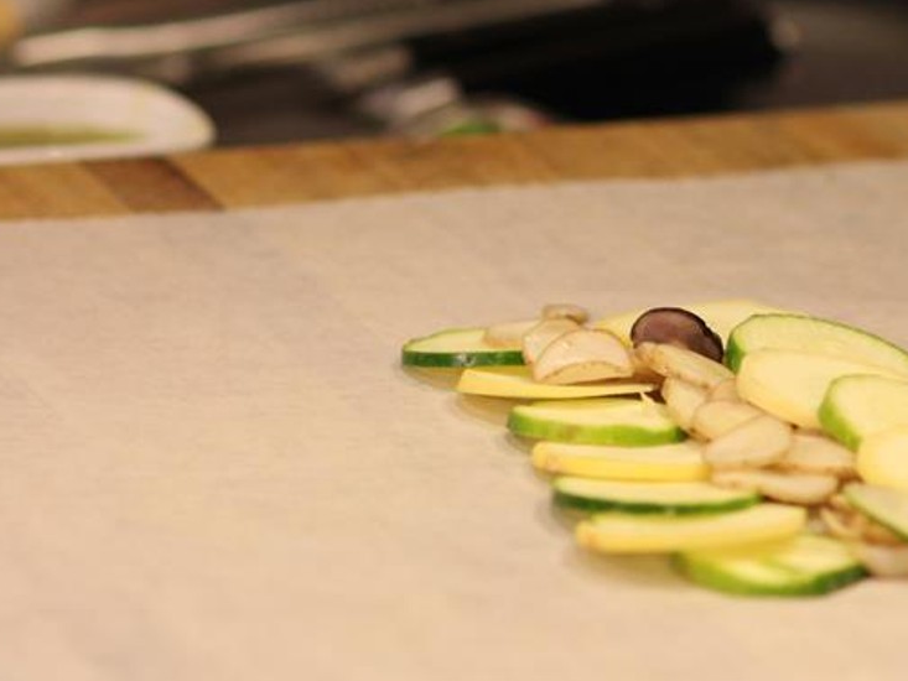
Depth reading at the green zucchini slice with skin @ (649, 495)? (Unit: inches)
Its depth is about 39.8 inches.
